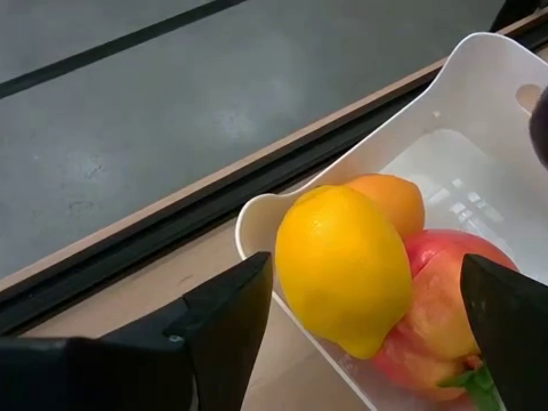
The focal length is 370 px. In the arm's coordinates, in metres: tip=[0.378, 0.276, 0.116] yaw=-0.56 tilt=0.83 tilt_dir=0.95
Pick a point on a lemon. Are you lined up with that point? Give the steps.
Lemon: at (343, 272)
Spot straight below the gripper: (350, 294)
Offset right in the image ~ -0.003 m
Offset up in the image ~ 0.007 m
Image right, in the arm's axes = (cos(yaw), sin(yaw)) = (cos(-0.56), sin(-0.56)) = (0.847, -0.531)
Image up, in the arm's axes = (-sin(yaw), cos(yaw)) = (0.531, 0.847)
Move = offset right * image right + offset up * image up = -0.003 * (0.847, -0.531) + 0.007 * (0.531, 0.847) = (0.001, 0.008) m
Goal = tip + move = (0.378, 0.276) + (0.001, 0.008) = (0.379, 0.284) m
Length of the move = sqrt(0.001**2 + 0.008**2) = 0.008 m
Lined up (within 0.02 m)? 0.008 < 0.02, so yes
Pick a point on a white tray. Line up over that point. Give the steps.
White tray: at (452, 143)
Spot straight below the gripper: (350, 294)
Offset right in the image ~ 0.092 m
Offset up in the image ~ 0.139 m
Image right, in the arm's axes = (cos(yaw), sin(yaw)) = (cos(-0.56), sin(-0.56)) = (0.847, -0.531)
Image up, in the arm's axes = (-sin(yaw), cos(yaw)) = (0.531, 0.847)
Move = offset right * image right + offset up * image up = 0.092 * (0.847, -0.531) + 0.139 * (0.531, 0.847) = (0.152, 0.069) m
Goal = tip + move = (0.378, 0.276) + (0.152, 0.069) = (0.530, 0.345) m
Length of the move = sqrt(0.152**2 + 0.069**2) = 0.167 m
Lined up before the move (within 0.02 m)? 0.167 >= 0.02, so no
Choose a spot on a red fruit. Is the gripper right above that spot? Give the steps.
Red fruit: at (429, 352)
Spot straight below the gripper: (350, 294)
Offset right in the image ~ 0.035 m
Offset up in the image ~ -0.016 m
Image right, in the arm's axes = (cos(yaw), sin(yaw)) = (cos(-0.56), sin(-0.56)) = (0.847, -0.531)
Image up, in the arm's axes = (-sin(yaw), cos(yaw)) = (0.531, 0.847)
Move = offset right * image right + offset up * image up = 0.035 * (0.847, -0.531) + (-0.016) * (0.531, 0.847) = (0.021, -0.032) m
Goal = tip + move = (0.378, 0.276) + (0.021, -0.032) = (0.399, 0.244) m
Length of the move = sqrt(0.021**2 + (-0.032)**2) = 0.038 m
Lined up (within 0.02 m)? 0.038 >= 0.02, so no
